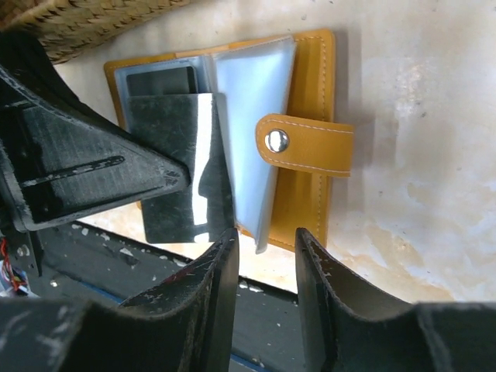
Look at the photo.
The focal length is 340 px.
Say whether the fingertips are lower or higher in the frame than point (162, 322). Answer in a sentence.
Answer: In the frame, the fingertips appear higher than point (162, 322).
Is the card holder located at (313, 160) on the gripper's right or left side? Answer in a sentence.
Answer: Horizontally, the card holder located at (313, 160) is offset from the gripper to the right.
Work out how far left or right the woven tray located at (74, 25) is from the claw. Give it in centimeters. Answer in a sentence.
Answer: With respect to the gripper tips, the lateral displacement of the woven tray is 10.8 cm to the left.
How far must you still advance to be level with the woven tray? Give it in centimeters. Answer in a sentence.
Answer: Along the gripper's pointing direction, the woven tray lies ahead of the fingertips by 10.8 cm.
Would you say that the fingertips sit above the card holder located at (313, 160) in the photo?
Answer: No.
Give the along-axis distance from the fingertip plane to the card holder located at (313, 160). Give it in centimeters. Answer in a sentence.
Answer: The approach-axis offset between the TCP and the card holder located at (313, 160) is 2.2 cm.
